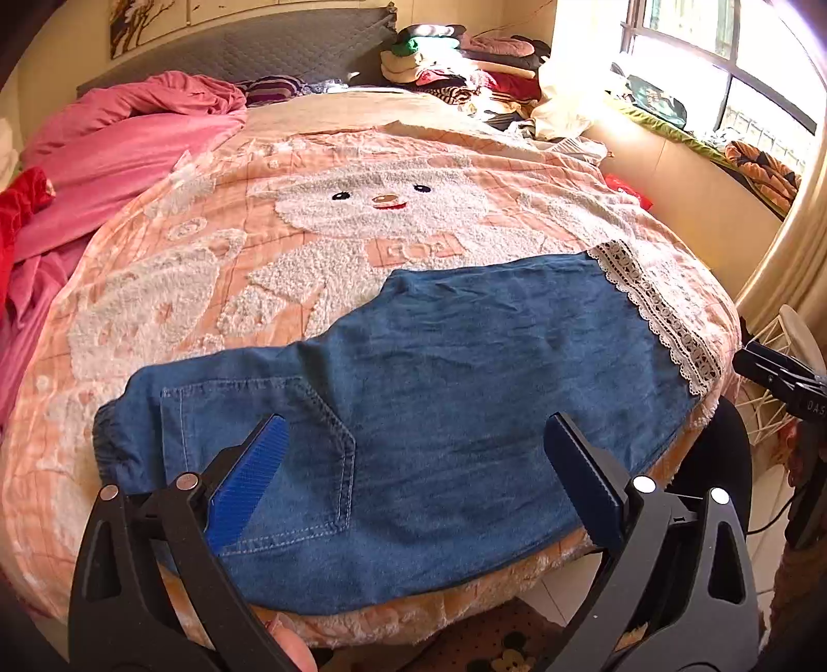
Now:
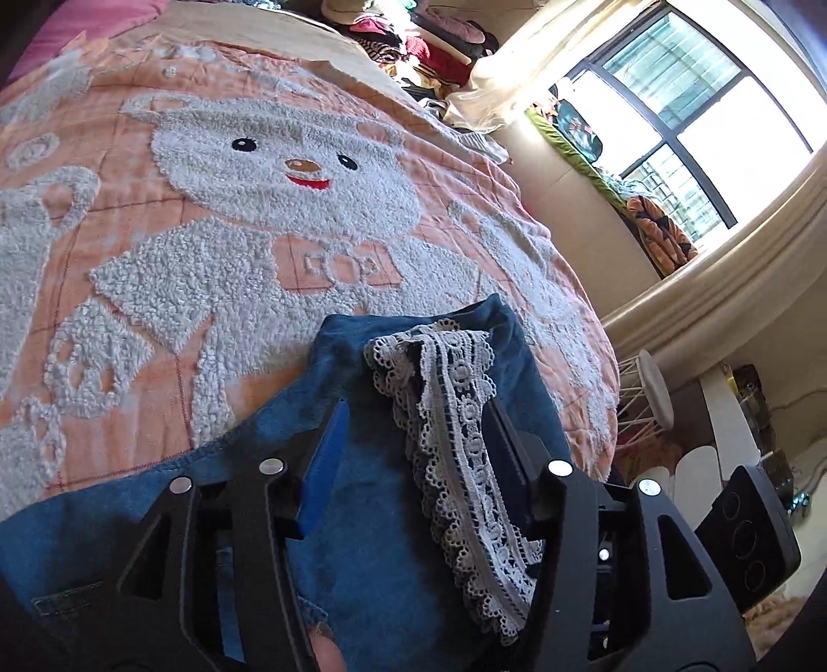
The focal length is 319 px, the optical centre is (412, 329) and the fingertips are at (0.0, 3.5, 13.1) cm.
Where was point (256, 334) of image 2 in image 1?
[352, 290]
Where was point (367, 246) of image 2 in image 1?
[437, 235]
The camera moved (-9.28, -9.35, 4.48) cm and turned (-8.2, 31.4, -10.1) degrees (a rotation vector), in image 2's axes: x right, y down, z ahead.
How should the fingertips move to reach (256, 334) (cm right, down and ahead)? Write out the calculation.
Same point in image 1: (352, 290)
Lens distortion: small
Corrected for the turn = (352, 290) rotated by (8.2, -31.4, 10.1) degrees = (135, 188)
Shift in y = 188 − 334 = -146 px
Pixels from centre = 188 − 329 = -141 px
Depth = (focal length × move down − pixels from centre × move ahead) / shift = (319 × (-9.35) − (-141) × 4.48) / (-146) = (-2982.65 − (-631.68)) / (-146) = -2350.97 / (-146) = 16.1 cm
Right of the camera ≈ -8.6 cm
Down from the camera ≈ 0.2 cm
From the fingertips = (right, down, depth) − fingertips = (-8.6, 0.2, 16.1) − (0.0, 3.5, 13.1) = (-8.6, -3.3, 3.0) cm
Would closing now pinch that exact spot? no
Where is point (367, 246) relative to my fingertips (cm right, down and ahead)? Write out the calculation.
Same point in image 1: (437, 235)
Lens distortion: small
Corrected for the turn = (437, 235) rotated by (8.2, -31.4, 10.1) degrees = (272, 159)
Shift in x = 272 − 367 = -95 px
Pixels from centre = 272 − 412 = -140 px
Depth = (focal length × move right − pixels from centre × move ahead) / shift = (319 × (-9.28) − (-140) × 4.48) / (-95) = (-2960.32 − (-627.2)) / (-95) = -2333.12 / (-95) = 24.6 cm
Right of the camera ≈ -3.5 cm
Down from the camera ≈ -6.6 cm
From the fingertips = (right, down, depth) − fingertips = (-3.5, -6.6, 24.6) − (0.0, 3.5, 13.1) = (-3.5, -10.1, 11.5) cm
Would closing now pinch that exact spot? no
